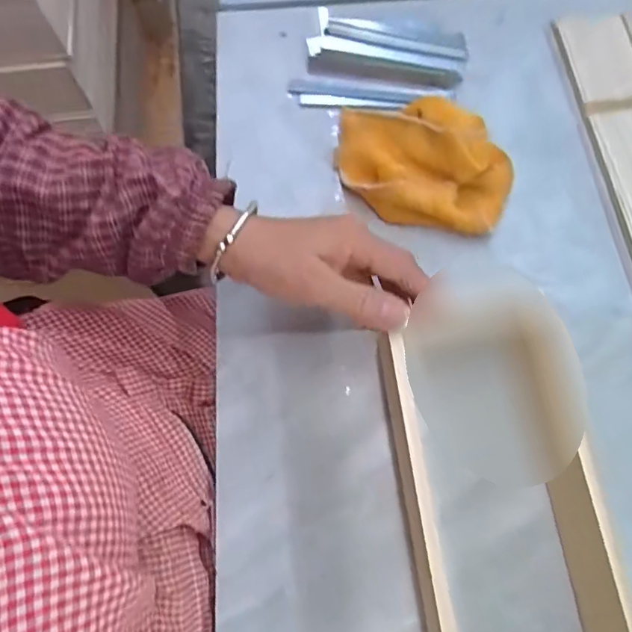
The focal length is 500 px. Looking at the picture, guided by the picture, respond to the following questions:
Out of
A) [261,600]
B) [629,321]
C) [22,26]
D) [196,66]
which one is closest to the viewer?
[261,600]

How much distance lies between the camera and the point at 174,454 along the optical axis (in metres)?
0.326

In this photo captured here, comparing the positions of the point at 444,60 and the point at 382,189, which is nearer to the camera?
the point at 382,189

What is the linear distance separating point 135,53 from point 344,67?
43.2cm

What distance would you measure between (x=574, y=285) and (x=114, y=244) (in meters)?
0.318

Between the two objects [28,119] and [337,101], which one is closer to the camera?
[28,119]

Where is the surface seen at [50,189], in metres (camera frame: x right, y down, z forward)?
(-0.143, -0.068, 0.272)

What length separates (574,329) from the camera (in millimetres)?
355

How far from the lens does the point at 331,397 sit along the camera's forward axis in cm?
34.7

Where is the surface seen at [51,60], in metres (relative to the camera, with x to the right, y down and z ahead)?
(-0.230, -0.222, 0.439)

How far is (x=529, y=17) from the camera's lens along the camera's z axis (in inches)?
17.76

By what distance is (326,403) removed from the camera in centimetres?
34.6

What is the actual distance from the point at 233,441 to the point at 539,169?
313 millimetres

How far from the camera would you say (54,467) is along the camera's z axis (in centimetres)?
17.0

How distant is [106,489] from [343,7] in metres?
0.453

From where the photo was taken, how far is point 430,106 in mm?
386

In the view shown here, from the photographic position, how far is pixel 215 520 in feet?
1.092

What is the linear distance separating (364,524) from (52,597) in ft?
0.694

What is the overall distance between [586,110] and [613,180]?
66 millimetres

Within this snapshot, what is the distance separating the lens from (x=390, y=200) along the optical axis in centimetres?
38.1

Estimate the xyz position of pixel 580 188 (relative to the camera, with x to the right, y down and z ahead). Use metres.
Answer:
(0.207, -0.099, 0.394)

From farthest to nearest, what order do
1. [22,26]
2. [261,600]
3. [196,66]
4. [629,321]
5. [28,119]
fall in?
[196,66] > [22,26] > [629,321] > [261,600] > [28,119]

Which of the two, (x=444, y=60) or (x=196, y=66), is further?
(x=196, y=66)
